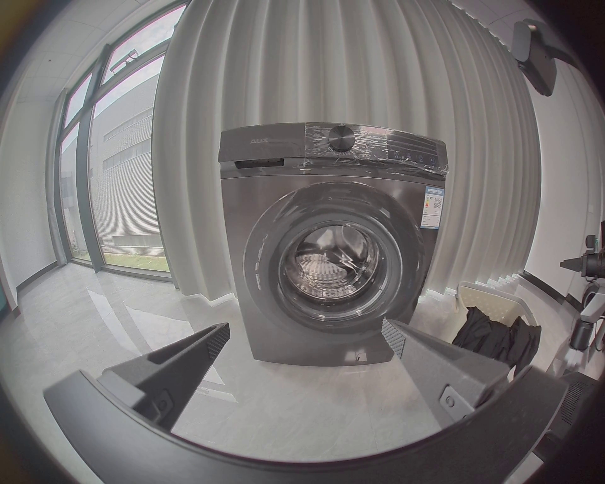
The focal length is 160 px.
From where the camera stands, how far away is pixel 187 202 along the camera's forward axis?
74.0 cm

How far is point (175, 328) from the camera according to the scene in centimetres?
71.0

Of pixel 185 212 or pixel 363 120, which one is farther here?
pixel 185 212

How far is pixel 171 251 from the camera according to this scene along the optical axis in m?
0.853

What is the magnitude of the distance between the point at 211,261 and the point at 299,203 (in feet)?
2.568

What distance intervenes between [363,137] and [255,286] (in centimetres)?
45.3

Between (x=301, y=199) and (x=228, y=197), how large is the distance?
191 millimetres

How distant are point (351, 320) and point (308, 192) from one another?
38.5 cm

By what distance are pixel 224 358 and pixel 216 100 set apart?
1224 mm

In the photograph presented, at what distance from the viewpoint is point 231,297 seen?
1.005m

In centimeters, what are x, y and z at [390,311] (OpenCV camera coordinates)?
(25.4, 20.1, 41.4)

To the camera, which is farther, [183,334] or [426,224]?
[183,334]

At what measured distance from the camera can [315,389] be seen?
0.487 meters

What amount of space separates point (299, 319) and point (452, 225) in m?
1.100

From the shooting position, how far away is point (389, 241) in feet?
1.208

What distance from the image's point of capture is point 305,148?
0.328 m

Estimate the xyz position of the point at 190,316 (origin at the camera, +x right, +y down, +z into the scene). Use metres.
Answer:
(-0.677, 0.453, 0.819)

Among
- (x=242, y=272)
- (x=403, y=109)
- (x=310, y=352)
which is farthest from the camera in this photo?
(x=403, y=109)

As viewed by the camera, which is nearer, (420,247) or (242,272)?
(420,247)

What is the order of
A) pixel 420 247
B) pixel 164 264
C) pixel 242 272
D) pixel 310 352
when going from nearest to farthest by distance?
pixel 420 247
pixel 242 272
pixel 310 352
pixel 164 264

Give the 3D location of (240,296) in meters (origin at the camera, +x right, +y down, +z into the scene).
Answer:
(-0.192, 0.170, 0.478)

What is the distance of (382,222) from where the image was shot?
350mm

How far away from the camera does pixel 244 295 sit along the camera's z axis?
18.64 inches
